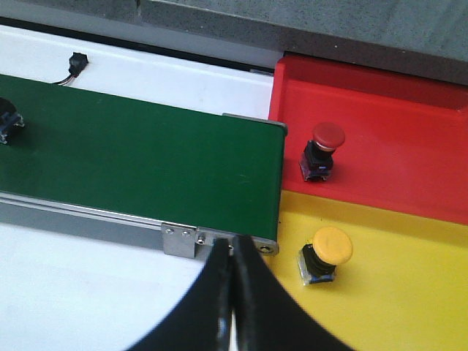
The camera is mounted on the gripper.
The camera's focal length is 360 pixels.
gripper right or left of the yellow button at pixel (332, 244)?
a. right b. left
=> b
Which horizontal direction should the yellow tray at pixel (398, 295) be moved so that it is in the centre of the image, not off to one side?
a. right b. left
=> b
which way vertically in the image should the gripper go to move toward the yellow tray at pixel (398, 295), down or up?
a. up b. down
=> b
Looking at the picture, is the red button at pixel (329, 134) down or up from the yellow button at pixel (332, 244)? Just say which.
a. up b. down
=> a
Is a 14 centimetres forward movement of the gripper going to undershoot the yellow button at pixel (332, 244) with the fingertips?
a. Yes b. No
=> a
In the frame, are the gripper jaws left or right of the red button at pixel (329, 134)?
a. right b. left
=> b
